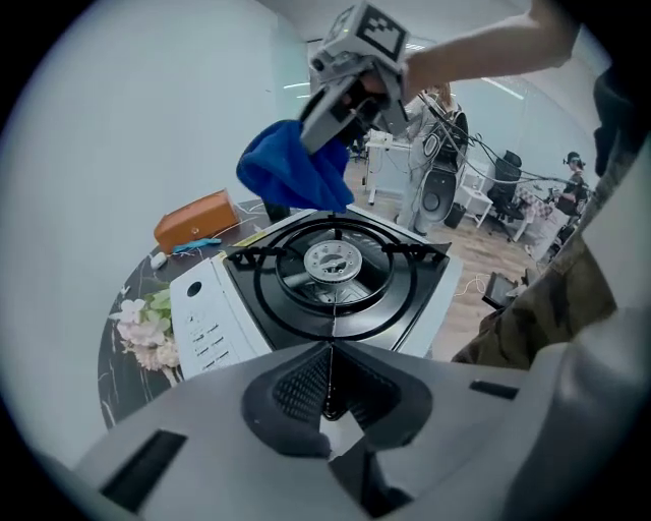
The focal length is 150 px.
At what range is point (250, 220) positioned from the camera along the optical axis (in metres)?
0.43

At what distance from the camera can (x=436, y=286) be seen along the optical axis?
147 millimetres

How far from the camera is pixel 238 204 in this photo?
1.732 ft

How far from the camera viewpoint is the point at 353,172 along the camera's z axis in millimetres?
3024

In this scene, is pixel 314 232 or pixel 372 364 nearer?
pixel 372 364

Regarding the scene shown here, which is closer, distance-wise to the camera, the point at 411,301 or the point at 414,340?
the point at 414,340

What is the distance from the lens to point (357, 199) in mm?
2094

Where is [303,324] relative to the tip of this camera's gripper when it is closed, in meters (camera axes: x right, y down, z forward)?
(-0.029, 0.002, 0.023)

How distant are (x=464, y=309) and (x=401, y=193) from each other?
65.81 inches

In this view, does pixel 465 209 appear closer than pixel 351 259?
No

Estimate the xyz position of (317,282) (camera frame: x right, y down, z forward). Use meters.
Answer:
(-0.010, 0.021, 0.161)

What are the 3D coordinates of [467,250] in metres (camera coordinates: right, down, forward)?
(1.529, -0.133, 1.329)

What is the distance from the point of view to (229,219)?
40.4 cm

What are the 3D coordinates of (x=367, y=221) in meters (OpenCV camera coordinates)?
(0.065, -0.067, 0.237)

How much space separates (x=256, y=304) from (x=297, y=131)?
0.18 metres

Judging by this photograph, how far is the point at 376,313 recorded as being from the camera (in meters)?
0.14

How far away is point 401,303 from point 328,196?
147 mm

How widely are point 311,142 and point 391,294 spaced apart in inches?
7.04

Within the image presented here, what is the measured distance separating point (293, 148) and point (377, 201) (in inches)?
85.99

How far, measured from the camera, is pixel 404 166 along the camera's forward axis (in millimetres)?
1612

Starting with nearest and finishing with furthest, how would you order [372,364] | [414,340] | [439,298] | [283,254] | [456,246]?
[372,364] < [414,340] < [439,298] < [283,254] < [456,246]

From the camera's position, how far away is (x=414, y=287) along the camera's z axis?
15.0 centimetres

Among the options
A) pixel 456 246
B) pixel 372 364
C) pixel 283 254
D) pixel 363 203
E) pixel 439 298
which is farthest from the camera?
pixel 363 203

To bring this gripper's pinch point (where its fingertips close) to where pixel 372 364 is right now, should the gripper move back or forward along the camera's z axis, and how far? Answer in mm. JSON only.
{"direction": "back", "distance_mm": 41}

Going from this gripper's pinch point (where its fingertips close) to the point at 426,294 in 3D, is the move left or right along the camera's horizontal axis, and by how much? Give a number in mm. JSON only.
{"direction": "right", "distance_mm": 96}

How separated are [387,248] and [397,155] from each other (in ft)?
6.65

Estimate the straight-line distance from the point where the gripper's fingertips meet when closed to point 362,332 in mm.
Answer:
30
